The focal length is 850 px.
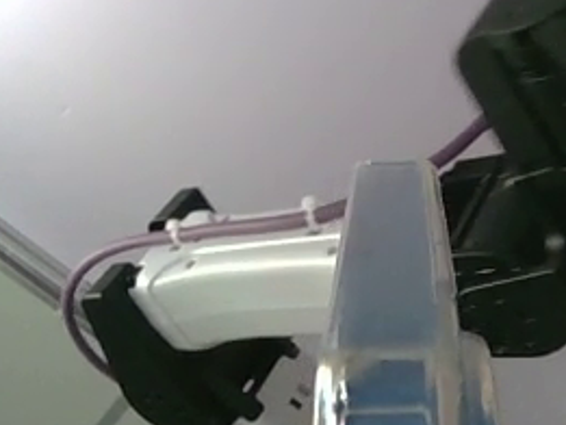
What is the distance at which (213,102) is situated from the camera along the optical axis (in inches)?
32.13

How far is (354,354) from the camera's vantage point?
0.070 meters

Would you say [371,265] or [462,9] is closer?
[371,265]

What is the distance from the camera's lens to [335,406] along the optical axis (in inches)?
2.65

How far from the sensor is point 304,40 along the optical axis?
77.0 centimetres

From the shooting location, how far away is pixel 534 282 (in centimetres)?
29.1

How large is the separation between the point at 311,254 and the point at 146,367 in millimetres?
147

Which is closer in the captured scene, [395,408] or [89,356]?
[395,408]

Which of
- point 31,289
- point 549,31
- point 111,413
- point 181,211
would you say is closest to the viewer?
point 549,31

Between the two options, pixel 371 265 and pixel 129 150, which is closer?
pixel 371 265

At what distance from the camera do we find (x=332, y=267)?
0.373m

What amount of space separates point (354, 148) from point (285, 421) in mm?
352

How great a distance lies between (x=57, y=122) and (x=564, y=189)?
2.195 ft

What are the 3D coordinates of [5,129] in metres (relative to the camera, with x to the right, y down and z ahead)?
(-0.269, -0.082, 0.886)

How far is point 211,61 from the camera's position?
31.56 inches

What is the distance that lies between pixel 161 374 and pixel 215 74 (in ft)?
1.282

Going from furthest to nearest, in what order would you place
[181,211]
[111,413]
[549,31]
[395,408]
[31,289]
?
[111,413]
[31,289]
[181,211]
[549,31]
[395,408]

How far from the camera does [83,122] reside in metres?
0.860

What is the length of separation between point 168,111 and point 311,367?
386 mm

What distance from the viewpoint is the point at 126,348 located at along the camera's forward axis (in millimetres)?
478

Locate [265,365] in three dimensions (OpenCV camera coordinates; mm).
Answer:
(-9, 92, 516)

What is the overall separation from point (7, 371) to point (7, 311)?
0.261 feet

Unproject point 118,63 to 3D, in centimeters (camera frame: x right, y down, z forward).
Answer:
(-15.0, -13.8, 82.6)
